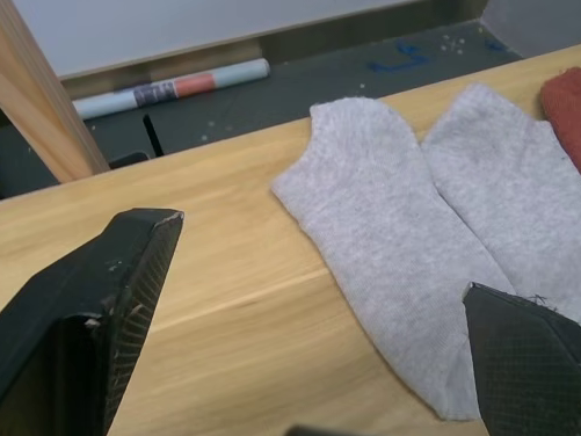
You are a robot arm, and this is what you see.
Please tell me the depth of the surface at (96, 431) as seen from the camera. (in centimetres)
around 7cm
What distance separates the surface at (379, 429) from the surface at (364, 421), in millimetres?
around 7mm
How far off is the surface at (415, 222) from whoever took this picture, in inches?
around 9in
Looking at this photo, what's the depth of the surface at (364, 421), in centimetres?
around 19cm
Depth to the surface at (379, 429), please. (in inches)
around 8in
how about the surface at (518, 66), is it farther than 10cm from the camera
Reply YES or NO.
YES
